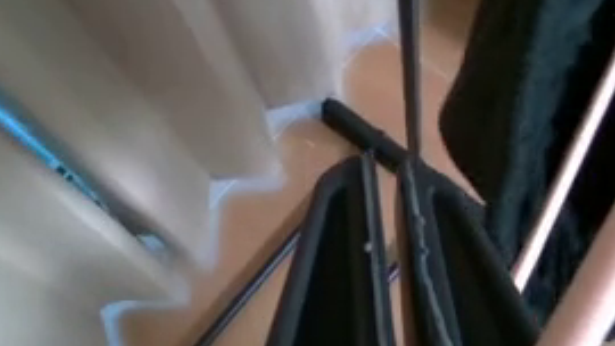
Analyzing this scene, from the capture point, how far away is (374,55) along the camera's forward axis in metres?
1.41

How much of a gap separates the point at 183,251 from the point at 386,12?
1.848 ft

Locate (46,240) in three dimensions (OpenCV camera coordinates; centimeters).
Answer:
(-33.1, 8.6, 95.4)

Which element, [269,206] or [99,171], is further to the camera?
[269,206]

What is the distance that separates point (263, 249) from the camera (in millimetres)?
1283

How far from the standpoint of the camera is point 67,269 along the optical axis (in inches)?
41.73

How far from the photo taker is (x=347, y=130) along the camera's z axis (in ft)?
4.33

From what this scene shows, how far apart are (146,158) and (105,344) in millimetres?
404

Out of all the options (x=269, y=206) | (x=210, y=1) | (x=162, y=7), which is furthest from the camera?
(x=269, y=206)

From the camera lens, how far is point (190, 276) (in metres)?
1.28

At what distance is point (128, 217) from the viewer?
102.3 cm

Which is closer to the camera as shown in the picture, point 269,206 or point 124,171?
point 124,171

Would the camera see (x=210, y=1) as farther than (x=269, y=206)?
No

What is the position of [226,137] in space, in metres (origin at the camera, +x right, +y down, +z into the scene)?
(-0.122, -0.053, 1.144)

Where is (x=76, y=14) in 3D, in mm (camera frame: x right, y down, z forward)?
(-246, -168, 815)

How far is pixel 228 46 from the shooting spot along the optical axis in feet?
3.51

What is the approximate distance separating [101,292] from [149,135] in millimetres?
308

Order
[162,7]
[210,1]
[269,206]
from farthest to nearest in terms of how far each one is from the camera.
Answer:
[269,206]
[210,1]
[162,7]

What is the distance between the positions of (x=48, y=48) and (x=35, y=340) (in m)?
0.46

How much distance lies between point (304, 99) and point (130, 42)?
1.587 ft

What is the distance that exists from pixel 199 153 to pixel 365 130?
0.983 feet

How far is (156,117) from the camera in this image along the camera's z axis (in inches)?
40.74

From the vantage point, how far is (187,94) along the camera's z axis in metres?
1.00
